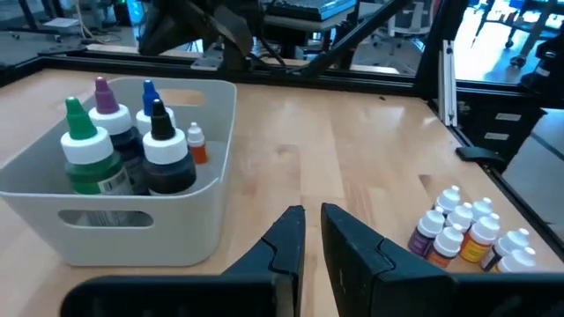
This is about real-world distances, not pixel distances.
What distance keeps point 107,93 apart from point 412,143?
368 millimetres

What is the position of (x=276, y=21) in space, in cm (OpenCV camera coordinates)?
(-2.1, -36.1, 73.3)

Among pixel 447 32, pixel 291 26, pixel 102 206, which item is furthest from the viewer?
pixel 291 26

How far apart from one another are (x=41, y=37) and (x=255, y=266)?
454.3 cm

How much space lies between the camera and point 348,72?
56.7 cm

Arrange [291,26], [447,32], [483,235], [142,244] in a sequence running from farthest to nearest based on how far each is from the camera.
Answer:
1. [291,26]
2. [447,32]
3. [483,235]
4. [142,244]

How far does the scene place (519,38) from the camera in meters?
3.713

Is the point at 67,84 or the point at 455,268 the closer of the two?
the point at 455,268

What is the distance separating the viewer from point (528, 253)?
0.651 ft

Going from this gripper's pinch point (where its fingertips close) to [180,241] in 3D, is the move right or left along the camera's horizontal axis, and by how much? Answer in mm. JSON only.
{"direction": "left", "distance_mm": 82}

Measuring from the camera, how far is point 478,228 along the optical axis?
229 millimetres

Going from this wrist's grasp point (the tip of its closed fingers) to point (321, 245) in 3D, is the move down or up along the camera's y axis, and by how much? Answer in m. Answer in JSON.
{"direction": "down", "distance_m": 0.054}

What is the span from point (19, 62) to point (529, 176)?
221.8cm

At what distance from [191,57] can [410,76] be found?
438 mm

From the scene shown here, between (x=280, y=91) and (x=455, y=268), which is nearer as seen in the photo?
(x=455, y=268)

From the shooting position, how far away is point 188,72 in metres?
0.527

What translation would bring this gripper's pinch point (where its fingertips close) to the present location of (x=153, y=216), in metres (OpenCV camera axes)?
(-0.092, 0.015, 0.069)

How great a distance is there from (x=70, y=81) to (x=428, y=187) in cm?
59.0

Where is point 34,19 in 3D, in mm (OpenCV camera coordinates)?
(-2908, -1653, 3300)

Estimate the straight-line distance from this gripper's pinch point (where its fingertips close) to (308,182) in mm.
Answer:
207

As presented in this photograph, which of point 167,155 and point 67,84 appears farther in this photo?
point 67,84

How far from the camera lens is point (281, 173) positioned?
12.77 inches

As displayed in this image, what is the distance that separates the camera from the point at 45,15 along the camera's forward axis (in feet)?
11.189

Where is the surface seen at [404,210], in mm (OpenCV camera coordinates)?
(122, 50, 290)

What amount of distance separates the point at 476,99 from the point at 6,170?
64.8 cm

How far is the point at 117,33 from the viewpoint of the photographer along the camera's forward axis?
344.1cm

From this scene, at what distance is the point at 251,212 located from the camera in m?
0.274
